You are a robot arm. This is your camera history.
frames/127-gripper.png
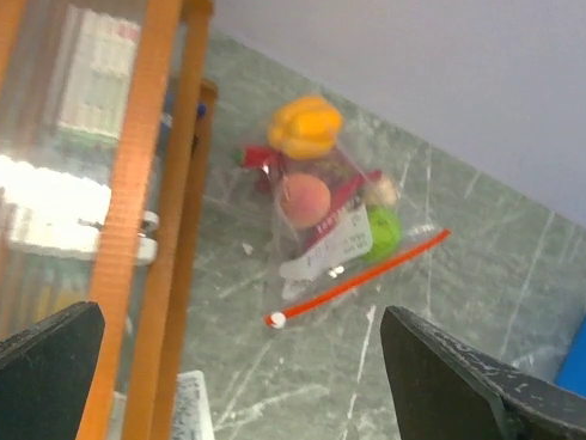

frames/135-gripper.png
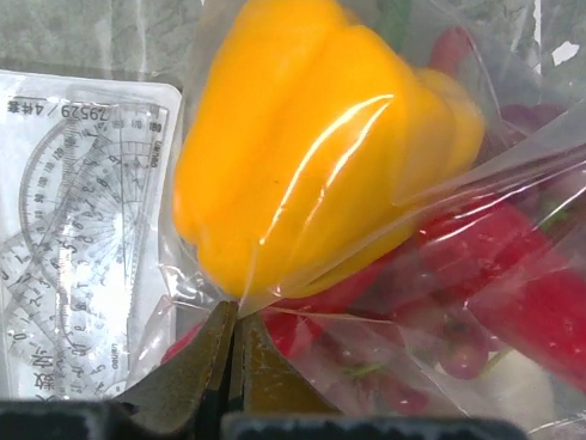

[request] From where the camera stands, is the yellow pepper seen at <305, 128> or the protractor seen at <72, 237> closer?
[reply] The yellow pepper.
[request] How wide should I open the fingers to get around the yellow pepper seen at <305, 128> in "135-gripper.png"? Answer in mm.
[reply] Approximately 56 mm.
